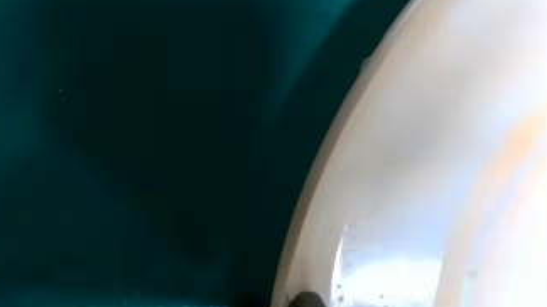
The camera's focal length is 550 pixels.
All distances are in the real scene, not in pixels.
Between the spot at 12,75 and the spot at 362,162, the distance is 5.9 centimetres.
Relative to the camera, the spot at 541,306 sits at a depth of 11.0 centimetres.
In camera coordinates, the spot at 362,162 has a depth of 9.6 centimetres.
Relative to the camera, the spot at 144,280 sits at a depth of 9.9 centimetres.
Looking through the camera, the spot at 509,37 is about 9.2 centimetres away.
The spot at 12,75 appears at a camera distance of 8.6 centimetres.
